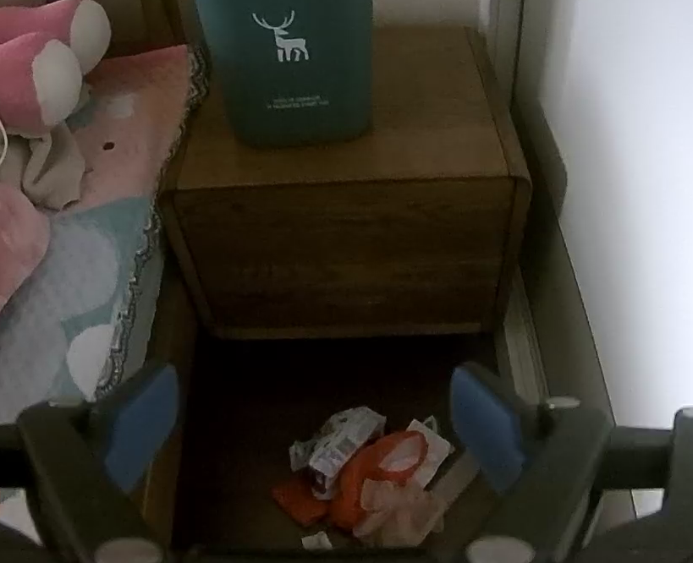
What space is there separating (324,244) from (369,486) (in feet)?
1.253

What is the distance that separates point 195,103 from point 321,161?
240 mm

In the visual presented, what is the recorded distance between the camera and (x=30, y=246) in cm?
65.3

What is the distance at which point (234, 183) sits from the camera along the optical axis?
78.7cm

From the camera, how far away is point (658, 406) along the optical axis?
576 mm

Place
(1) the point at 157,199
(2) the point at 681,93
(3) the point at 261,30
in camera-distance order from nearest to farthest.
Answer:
(2) the point at 681,93, (3) the point at 261,30, (1) the point at 157,199

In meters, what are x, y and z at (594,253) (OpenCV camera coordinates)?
(0.309, -0.031, 0.743)

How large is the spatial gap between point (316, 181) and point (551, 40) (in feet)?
1.301

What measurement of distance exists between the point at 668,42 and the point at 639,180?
6.09 inches

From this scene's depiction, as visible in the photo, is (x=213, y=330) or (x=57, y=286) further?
(x=213, y=330)

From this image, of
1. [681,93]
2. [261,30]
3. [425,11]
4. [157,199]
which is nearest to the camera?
[681,93]

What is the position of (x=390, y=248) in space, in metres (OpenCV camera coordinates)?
(0.061, -0.045, 0.880)

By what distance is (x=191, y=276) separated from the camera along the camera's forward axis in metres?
0.921

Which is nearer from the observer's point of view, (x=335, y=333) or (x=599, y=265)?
(x=599, y=265)

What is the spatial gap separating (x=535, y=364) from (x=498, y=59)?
0.518 metres

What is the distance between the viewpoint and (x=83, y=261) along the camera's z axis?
696mm

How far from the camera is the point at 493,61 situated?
1023 mm

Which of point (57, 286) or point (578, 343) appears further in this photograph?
point (578, 343)

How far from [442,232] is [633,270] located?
0.293 m

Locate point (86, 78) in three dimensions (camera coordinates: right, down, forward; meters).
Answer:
(-0.406, -0.316, 0.892)

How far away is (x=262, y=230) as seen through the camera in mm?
848

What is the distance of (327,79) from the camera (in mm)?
731

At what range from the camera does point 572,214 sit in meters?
0.814
